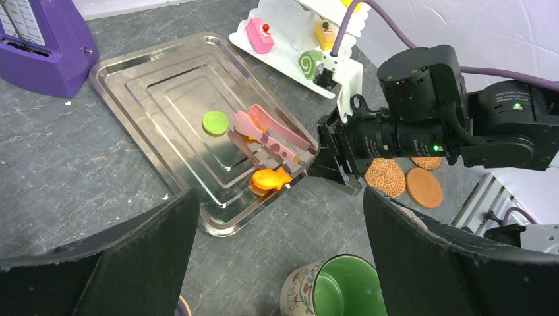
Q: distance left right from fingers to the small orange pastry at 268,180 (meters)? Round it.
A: Close to 0.02m to the left.
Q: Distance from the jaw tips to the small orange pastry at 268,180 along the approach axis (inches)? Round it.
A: 7in.
